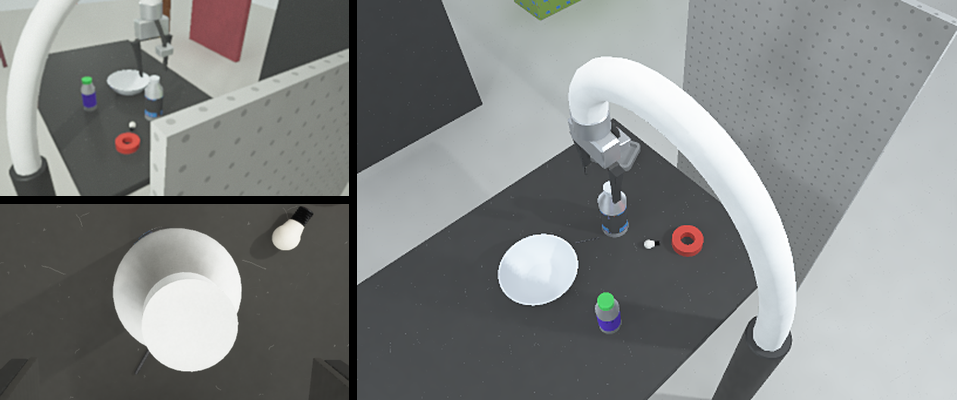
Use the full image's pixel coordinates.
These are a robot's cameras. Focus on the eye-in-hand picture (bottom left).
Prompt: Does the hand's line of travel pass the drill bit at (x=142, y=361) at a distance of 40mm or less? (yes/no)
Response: no

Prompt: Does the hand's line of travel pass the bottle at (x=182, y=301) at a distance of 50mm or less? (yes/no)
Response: yes

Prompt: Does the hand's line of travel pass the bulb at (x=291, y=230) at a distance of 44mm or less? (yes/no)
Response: no

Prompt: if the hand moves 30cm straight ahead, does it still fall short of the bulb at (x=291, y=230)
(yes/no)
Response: no

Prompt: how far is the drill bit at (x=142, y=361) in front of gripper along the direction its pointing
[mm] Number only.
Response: 149

